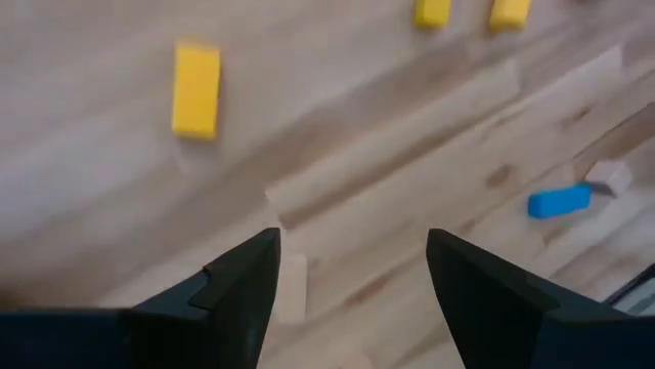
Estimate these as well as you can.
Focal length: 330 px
With depth measured from the camera, does `depth(the blue bar at column 560, row 201) < depth(the yellow bar at column 197, row 89)` hold?
no
Would cropping away the left half of this picture keep the yellow bar at column 197, row 89 in view?
no
Which side of the yellow bar at column 197, row 89, right or left from the camera's view, can a gripper come in from sideways with no risk of bumping the blue bar at column 560, row 201?
left
If the robot shifts sideways to the camera's left, does it go toward or away from the blue bar at column 560, row 201?
away from
To extend this photo's scene beyond the gripper, continuing away from the plain tan bar at column 295, row 289, should I add canvas on the right or left edge?
right
Dragging both straight at the camera, does the yellow bar at column 197, row 89 reach it after the blue bar at column 560, row 201?
no
